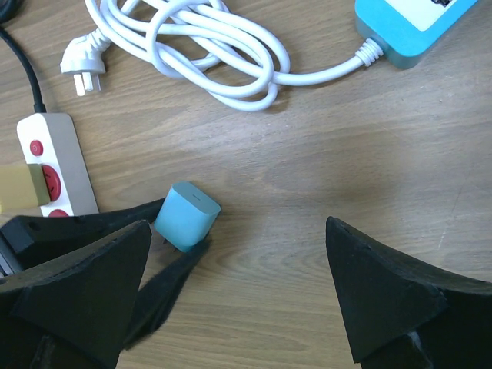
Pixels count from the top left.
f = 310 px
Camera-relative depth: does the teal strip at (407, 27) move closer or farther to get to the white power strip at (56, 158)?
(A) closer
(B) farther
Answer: B
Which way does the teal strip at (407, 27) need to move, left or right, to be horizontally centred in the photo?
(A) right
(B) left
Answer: B
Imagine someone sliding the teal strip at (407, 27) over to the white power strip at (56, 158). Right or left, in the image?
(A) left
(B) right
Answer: A
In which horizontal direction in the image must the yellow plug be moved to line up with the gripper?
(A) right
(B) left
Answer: A
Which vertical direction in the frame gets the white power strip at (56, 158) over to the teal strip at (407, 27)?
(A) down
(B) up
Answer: B
